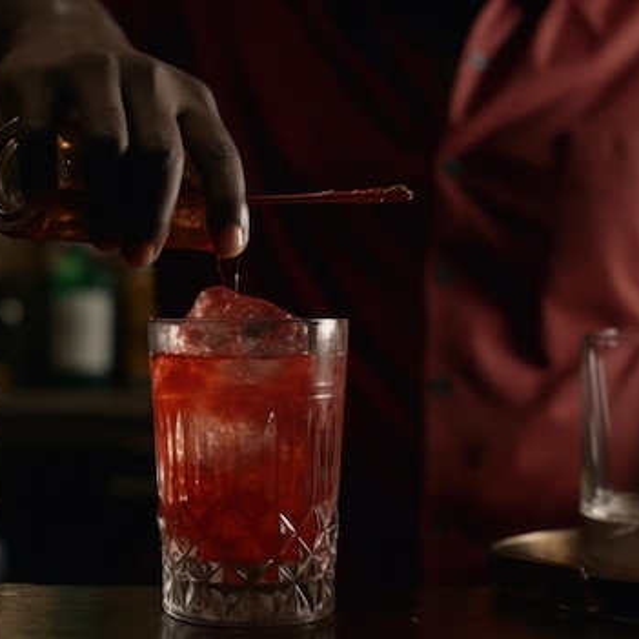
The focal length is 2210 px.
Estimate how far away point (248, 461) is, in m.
0.97
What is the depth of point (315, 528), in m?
0.98
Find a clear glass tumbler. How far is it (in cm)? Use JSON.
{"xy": [248, 465], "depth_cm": 97.0}
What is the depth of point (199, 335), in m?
0.96
